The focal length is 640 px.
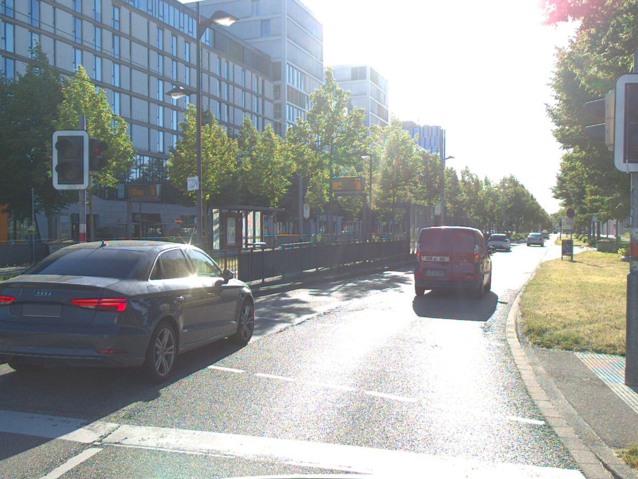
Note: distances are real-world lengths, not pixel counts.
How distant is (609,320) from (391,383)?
597 centimetres

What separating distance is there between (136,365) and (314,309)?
24.0 ft

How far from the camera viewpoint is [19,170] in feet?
129

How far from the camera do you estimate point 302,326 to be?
36.3 feet

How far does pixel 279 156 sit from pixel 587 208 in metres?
29.2

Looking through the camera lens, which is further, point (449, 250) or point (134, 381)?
point (449, 250)

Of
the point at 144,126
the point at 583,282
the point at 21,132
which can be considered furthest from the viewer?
the point at 144,126

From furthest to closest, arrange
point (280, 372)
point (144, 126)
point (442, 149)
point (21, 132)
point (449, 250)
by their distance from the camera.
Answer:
point (144, 126) → point (442, 149) → point (21, 132) → point (449, 250) → point (280, 372)

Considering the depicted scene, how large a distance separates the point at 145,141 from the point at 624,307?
6696 centimetres

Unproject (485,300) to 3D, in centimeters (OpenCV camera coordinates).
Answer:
(414, 144, 1612)

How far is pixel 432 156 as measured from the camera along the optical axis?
42.4 meters

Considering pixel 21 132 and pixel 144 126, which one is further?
pixel 144 126

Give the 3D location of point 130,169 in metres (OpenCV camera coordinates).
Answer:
(-9.08, -3.22, 30.89)

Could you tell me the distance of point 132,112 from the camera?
71439 mm

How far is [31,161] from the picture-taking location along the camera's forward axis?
133ft

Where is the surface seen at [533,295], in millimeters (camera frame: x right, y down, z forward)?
(4990, 1243, 15071)

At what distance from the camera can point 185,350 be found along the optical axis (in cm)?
712

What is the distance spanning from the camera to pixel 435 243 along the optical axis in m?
16.1

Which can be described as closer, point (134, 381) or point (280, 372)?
point (134, 381)

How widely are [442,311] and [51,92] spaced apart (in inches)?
1329

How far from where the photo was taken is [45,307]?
5.50m

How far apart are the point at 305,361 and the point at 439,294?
10.0 m

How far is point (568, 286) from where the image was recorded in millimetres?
18301
